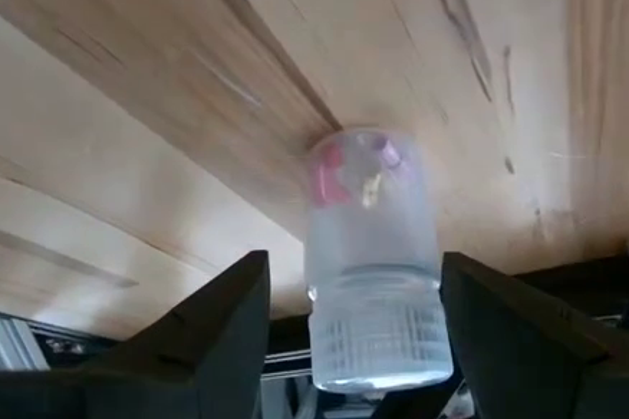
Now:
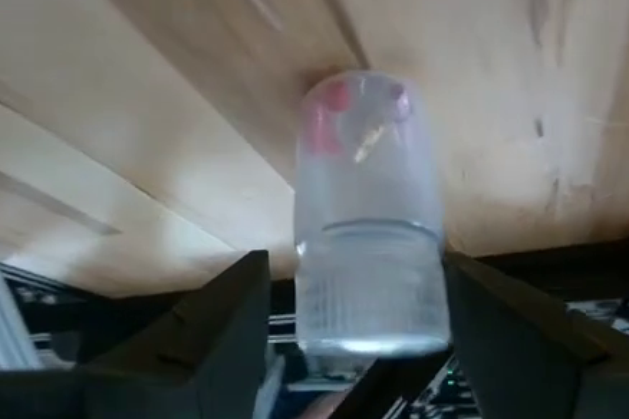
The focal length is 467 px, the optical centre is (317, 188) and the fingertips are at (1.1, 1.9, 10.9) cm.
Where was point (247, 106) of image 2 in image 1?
[242, 170]
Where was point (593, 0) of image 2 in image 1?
[528, 60]
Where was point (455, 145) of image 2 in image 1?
[435, 187]
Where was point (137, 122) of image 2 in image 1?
[141, 188]
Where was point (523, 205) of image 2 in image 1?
[511, 234]
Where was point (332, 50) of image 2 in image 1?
[306, 120]
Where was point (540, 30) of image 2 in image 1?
[489, 88]
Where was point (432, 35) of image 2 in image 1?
[397, 97]
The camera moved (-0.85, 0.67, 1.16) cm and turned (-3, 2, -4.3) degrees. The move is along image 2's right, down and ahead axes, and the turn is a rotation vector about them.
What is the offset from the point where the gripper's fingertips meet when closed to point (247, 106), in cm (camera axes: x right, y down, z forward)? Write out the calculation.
In image 1: (242, 170)
Lens distortion: small
Corrected for the turn = (242, 170) rotated by (3, -2, 4.3) degrees = (227, 139)
Shift in y = 139 - 106 = 33 px
Pixels from centre = 139 - 188 = -49 px
Depth = (focal length * move down - pixels from centre * move ahead) / shift = (467 * 0.67 - (-49) * 1.16) / 33 = (312.89 - (-56.84)) / 33 = 369.73 / 33 = 11.2 cm
Right of the camera = (x - centre x) * depth / focal length = (247 - 317) * 11.2 / 467 = -1.7 cm
Down from the camera = (y - centre y) * depth / focal length = (106 - 188) * 11.2 / 467 = -2.0 cm
From the fingertips = (right, down, depth) - fingertips = (-1.7, -2.0, 11.2) - (1.1, 1.9, 10.9) = (-2.8, -3.9, 0.3) cm
Between the fingers? no
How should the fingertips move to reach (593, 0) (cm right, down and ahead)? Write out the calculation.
In image 1: (528, 60)
Lens distortion: small
Corrected for the turn = (528, 60) rotated by (3, -2, 4.3) degrees = (521, 51)
Shift in x = 521 - 593 = -72 px
Pixels from centre = 521 - 317 = 204 px
Depth = (focal length * move right - pixels from centre * move ahead) / shift = (467 * (-0.85) - 204 * 1.16) / (-72) = (-396.95 - 236.64) / (-72) = -633.59 / (-72) = 8.8 cm
Right of the camera = (x - centre x) * depth / focal length = (593 - 317) * 8.8 / 467 = 5.2 cm
Down from the camera = (y - centre y) * depth / focal length = (0 - 188) * 8.8 / 467 = -3.5 cm
From the fingertips = (right, down, depth) - fingertips = (5.2, -3.5, 8.8) - (1.1, 1.9, 10.9) = (4.1, -5.4, -2.1) cm
Between the fingers? no
